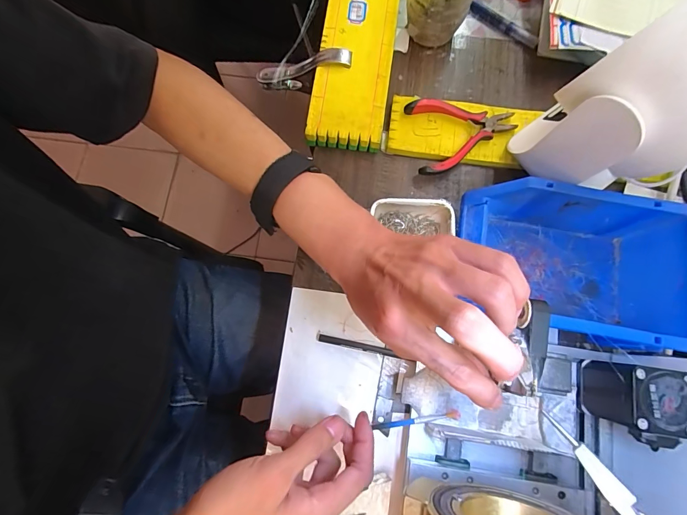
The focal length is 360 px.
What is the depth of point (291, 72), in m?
0.397
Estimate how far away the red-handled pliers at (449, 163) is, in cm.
37.7
